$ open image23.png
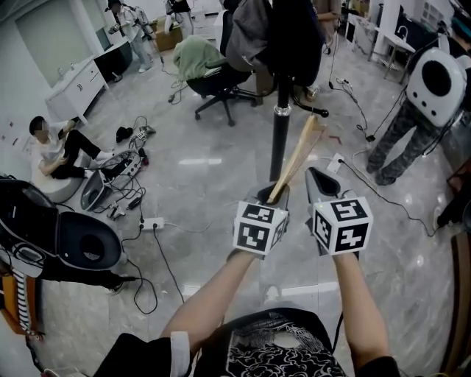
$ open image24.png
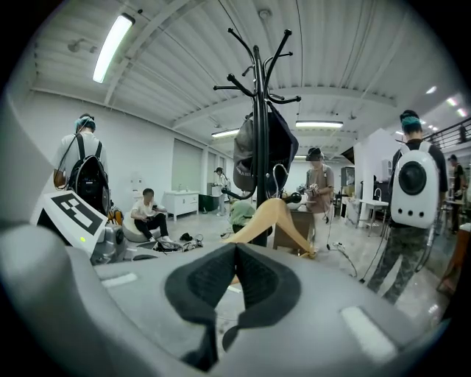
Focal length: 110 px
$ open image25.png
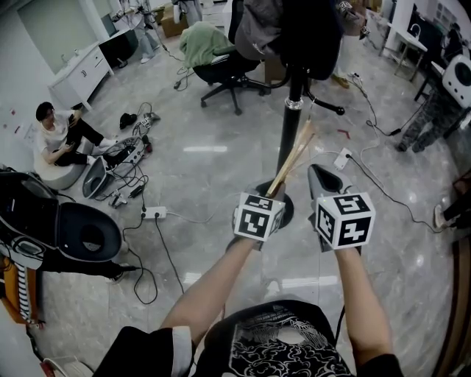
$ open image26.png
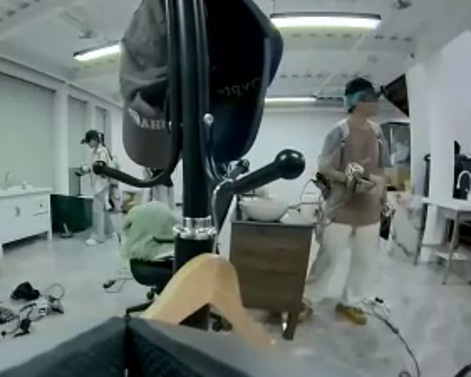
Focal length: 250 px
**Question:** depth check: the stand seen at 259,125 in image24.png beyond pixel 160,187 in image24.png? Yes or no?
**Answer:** No.

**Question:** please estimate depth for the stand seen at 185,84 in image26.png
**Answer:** The depth is 0.28 m.

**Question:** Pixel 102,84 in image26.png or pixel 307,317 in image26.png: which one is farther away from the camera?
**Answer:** Pixel 102,84 in image26.png is further.

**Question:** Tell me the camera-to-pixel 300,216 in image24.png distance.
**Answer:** 1.36 m from the camera.

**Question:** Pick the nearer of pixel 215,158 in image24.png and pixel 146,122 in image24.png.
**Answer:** Pixel 146,122 in image24.png.

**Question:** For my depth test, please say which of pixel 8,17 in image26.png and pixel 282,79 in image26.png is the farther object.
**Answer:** That's pixel 282,79 in image26.png.

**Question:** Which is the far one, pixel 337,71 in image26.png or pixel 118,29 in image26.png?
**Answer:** Pixel 337,71 in image26.png is the more distant one.

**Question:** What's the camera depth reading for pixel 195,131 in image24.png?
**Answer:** About 3.57 m.

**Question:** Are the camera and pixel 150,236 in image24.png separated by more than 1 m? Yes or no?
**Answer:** Yes.

